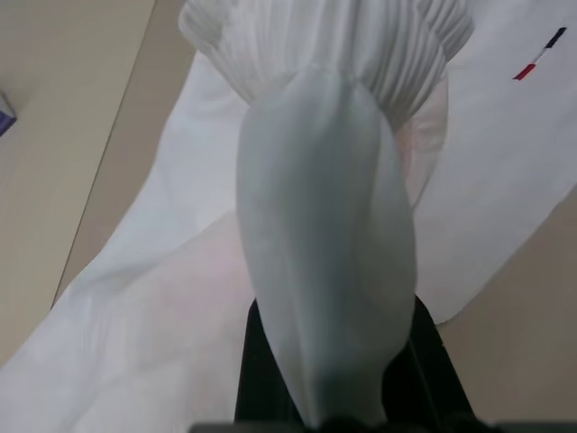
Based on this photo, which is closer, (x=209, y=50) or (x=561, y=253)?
(x=209, y=50)

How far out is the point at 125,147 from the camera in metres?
0.26

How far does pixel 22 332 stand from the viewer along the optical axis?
220mm

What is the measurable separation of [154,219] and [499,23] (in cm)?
22.4

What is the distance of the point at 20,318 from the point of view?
0.23m

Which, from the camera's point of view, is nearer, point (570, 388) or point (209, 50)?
point (209, 50)

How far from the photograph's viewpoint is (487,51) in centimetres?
18.7

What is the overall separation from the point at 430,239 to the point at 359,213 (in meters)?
0.10

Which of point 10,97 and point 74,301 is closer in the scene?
point 74,301

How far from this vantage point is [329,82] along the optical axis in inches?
2.46

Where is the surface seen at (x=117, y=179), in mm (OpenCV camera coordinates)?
(-122, -27, 251)

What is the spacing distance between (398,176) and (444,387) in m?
0.04

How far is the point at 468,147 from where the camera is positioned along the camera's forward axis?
17.0 cm

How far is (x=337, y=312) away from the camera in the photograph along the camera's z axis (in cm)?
6.3

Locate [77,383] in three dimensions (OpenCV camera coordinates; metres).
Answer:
(-0.113, 0.090, 0.186)

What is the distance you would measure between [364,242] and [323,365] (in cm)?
2.3

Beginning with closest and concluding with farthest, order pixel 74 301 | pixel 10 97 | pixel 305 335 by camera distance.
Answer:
pixel 305 335, pixel 74 301, pixel 10 97

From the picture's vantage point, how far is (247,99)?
77mm

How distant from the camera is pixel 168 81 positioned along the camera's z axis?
274mm

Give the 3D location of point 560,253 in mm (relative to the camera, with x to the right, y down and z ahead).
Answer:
(107, 14, 136)

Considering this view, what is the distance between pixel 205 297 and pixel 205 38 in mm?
128

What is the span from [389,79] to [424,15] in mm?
16

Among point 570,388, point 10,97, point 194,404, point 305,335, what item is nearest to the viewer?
point 305,335
